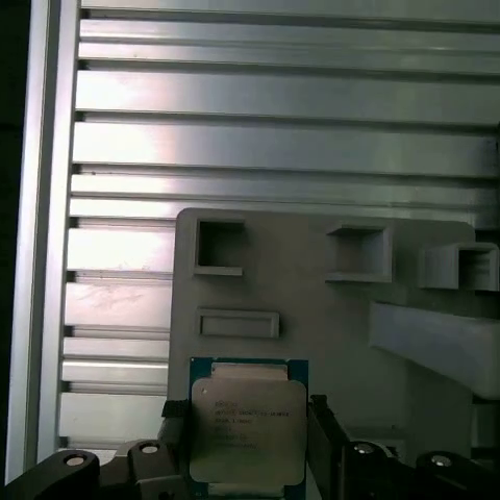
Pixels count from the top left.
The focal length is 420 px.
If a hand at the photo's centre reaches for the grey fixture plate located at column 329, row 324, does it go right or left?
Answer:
right
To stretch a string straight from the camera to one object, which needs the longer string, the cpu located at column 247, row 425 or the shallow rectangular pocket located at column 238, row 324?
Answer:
the shallow rectangular pocket
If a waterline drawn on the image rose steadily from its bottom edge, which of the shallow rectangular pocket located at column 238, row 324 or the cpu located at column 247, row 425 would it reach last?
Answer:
the shallow rectangular pocket
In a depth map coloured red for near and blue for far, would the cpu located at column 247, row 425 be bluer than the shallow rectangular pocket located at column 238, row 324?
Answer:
no
